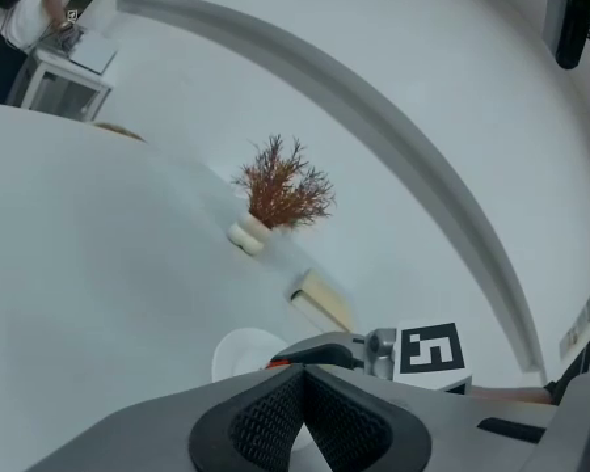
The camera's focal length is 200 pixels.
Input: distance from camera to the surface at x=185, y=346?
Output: 16.2cm.
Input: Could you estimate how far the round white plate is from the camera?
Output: 18.1cm.
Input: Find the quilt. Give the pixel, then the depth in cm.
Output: Not in this picture.
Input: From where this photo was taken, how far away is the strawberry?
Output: No strawberry visible.
